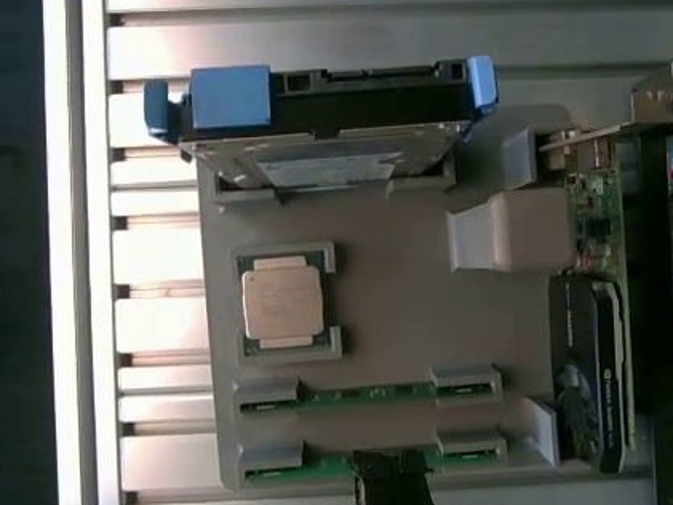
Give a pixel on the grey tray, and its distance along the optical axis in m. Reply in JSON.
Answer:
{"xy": [390, 314], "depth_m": 0.360}

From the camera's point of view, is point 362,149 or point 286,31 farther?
point 286,31

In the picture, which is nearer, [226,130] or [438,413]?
[226,130]

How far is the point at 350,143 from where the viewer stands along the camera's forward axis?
22.6 cm

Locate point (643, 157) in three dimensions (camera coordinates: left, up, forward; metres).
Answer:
(-0.175, 0.054, 0.351)

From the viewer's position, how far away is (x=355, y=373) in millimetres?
359

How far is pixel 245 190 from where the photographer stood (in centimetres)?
32.5

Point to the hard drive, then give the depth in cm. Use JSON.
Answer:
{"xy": [328, 147], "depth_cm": 23.4}

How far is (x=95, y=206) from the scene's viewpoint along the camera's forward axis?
0.371m

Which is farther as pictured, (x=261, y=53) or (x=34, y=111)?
(x=34, y=111)

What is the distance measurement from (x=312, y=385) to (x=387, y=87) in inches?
7.84

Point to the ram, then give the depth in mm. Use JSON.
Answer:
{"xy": [328, 457], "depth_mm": 354}

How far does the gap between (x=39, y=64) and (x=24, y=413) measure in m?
0.674

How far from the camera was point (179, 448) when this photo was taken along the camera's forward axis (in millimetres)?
368

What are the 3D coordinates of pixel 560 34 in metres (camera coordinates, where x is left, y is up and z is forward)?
(-0.134, 0.130, 0.368)

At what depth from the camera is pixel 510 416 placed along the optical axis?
357 mm

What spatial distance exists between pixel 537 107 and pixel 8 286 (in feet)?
3.771

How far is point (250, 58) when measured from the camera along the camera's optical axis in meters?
0.371

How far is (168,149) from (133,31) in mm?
73

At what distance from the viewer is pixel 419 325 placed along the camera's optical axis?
1.179ft
